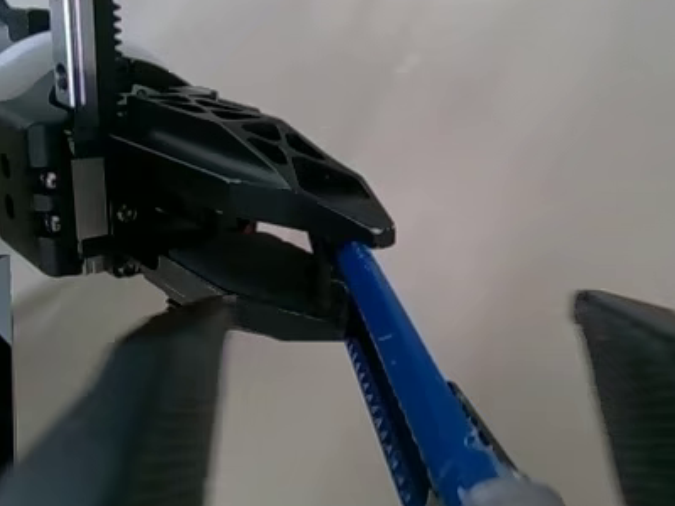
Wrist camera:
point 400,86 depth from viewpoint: 27.2 cm
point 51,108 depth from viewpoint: 14.7 cm
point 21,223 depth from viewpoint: 15.3 cm
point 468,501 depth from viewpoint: 7.1 cm
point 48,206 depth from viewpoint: 14.7 cm
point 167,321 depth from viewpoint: 8.9 cm
